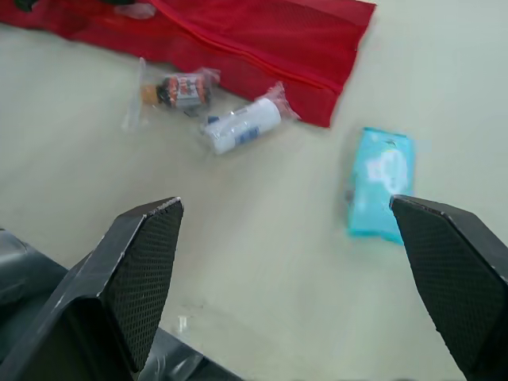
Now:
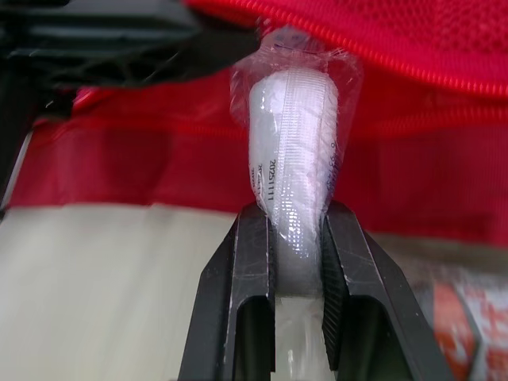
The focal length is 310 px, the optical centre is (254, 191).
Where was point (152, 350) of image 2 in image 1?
[74, 94]
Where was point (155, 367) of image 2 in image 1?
[73, 99]
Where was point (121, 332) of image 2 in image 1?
[62, 87]
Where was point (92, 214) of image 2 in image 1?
[60, 46]
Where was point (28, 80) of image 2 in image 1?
out of view
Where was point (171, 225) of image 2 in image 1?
[99, 59]
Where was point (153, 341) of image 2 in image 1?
[76, 92]
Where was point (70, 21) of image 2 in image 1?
out of view
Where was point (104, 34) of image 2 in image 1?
out of view
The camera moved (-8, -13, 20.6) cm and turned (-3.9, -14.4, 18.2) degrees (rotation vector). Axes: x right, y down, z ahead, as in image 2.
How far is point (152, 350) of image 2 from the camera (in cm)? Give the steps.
Match in image 1: (74, 94)
Lens distortion: small
Without the rotation = (74, 94) rotated by (3.9, 14.4, -18.2) degrees = (142, 127)
Parallax in y = 127 - 350 = -223 px
Pixels from centre = 127 - 191 = -64 px
Depth = (focal length * move down - pixels from centre * move ahead) / parallax = (310 * (-13) - (-64) * 20.6) / (-223) = (-4030 - (-1318.4)) / (-223) = -2711.6 / (-223) = 12.2 cm
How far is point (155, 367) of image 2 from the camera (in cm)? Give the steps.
Match in image 1: (73, 99)
Lens distortion: small
Without the rotation = (73, 99) rotated by (3.9, 14.4, -18.2) degrees = (143, 132)
Parallax in y = 132 - 367 = -235 px
Pixels from centre = 132 - 191 = -59 px
Depth = (focal length * move down - pixels from centre * move ahead) / parallax = (310 * (-13) - (-59) * 20.6) / (-235) = (-4030 - (-1215.4)) / (-235) = -2814.6 / (-235) = 12.0 cm
